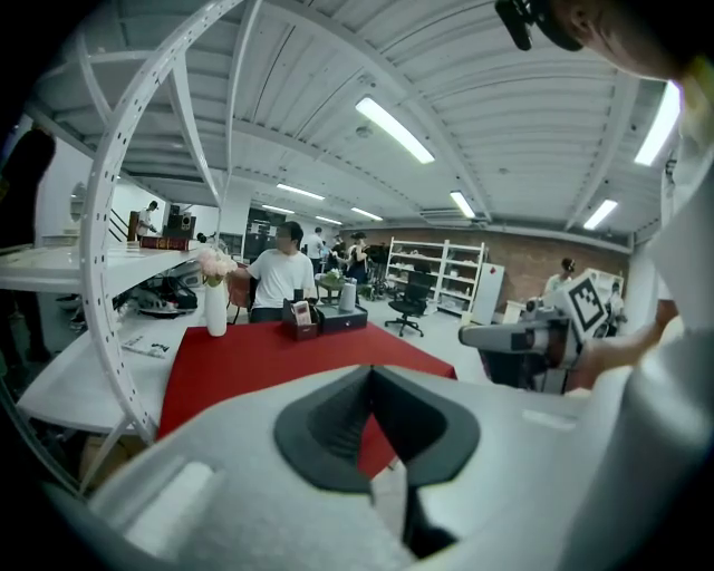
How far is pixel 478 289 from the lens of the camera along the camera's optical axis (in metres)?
3.693

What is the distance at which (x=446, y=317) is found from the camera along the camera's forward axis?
3.922 m

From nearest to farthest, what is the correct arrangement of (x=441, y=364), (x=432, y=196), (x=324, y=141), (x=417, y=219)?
(x=441, y=364), (x=324, y=141), (x=432, y=196), (x=417, y=219)

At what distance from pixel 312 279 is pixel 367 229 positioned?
4873 millimetres

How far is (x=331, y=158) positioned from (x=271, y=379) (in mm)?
3361

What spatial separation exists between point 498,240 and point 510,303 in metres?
1.738

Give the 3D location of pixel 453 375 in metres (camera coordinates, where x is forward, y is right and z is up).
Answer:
(0.557, 0.337, -0.354)

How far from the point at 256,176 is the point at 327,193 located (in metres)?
1.985

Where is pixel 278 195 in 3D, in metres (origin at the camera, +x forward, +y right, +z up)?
(4.593, -2.726, 2.745)

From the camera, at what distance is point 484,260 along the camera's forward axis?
3.896m

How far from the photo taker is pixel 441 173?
2607mm

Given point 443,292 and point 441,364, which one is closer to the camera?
point 441,364

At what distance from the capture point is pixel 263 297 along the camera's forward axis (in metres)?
1.283

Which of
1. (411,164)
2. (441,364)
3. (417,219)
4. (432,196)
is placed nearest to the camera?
(441,364)

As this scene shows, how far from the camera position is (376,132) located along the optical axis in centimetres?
189.3

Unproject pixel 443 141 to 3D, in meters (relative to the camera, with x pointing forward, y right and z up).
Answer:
(1.580, 0.948, 1.734)

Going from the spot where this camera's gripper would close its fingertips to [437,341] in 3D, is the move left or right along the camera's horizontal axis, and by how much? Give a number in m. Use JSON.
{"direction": "right", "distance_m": 1.147}

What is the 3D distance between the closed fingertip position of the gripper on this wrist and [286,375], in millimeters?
408

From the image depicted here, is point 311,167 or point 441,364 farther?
point 311,167

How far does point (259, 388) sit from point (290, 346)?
21.1cm

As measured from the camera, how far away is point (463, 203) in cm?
283.1

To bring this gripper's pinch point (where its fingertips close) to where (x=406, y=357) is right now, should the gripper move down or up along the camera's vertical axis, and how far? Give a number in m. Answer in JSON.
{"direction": "down", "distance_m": 0.226}

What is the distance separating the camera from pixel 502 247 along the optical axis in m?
3.705

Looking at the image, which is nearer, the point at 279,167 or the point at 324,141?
the point at 324,141

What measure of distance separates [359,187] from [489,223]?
350.2 cm

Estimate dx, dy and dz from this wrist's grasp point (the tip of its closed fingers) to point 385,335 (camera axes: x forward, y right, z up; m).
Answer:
(0.653, 0.085, -0.190)

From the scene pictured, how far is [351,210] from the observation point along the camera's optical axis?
5.190m
